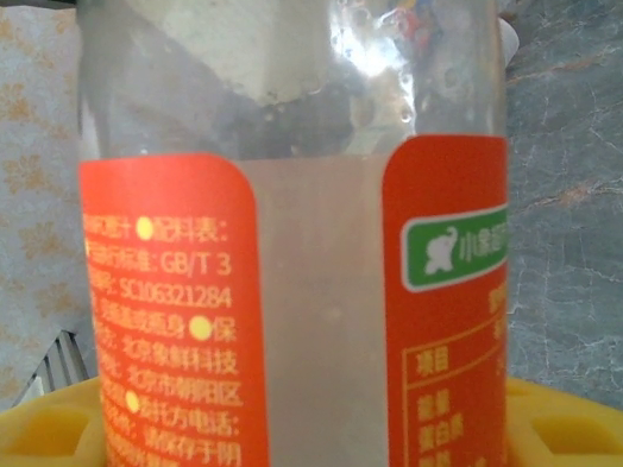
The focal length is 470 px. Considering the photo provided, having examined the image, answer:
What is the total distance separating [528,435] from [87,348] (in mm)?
655

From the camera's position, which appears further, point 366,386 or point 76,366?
point 76,366

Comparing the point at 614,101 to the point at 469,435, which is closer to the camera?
the point at 469,435

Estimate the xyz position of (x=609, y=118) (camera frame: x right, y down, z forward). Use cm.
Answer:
(17.4, -6.7, 26.5)

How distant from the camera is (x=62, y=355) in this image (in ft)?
2.143

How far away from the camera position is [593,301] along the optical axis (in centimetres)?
23.0

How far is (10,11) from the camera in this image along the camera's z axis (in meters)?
0.558

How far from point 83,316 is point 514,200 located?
2.125ft

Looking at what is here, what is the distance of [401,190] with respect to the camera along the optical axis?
0.046m

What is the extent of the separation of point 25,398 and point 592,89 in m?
0.773

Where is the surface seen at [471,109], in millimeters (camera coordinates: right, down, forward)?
(18, -14, 51)

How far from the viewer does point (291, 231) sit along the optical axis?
4.6 cm

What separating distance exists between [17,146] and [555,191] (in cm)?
63.2

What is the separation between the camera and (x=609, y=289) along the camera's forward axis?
22.7 centimetres

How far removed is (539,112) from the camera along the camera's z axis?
30.0 cm

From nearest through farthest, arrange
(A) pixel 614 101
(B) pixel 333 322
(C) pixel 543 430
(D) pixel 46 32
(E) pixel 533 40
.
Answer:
(B) pixel 333 322, (C) pixel 543 430, (A) pixel 614 101, (E) pixel 533 40, (D) pixel 46 32

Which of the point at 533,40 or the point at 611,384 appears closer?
the point at 611,384

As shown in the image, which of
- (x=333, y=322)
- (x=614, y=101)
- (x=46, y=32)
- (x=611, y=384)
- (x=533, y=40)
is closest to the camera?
(x=333, y=322)

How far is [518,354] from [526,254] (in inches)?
2.25

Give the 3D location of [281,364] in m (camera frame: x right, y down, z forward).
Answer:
(-0.003, 0.013, 0.047)

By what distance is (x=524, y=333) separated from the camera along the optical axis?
245 millimetres

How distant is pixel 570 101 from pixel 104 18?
305 millimetres

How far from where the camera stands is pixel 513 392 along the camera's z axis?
79 millimetres
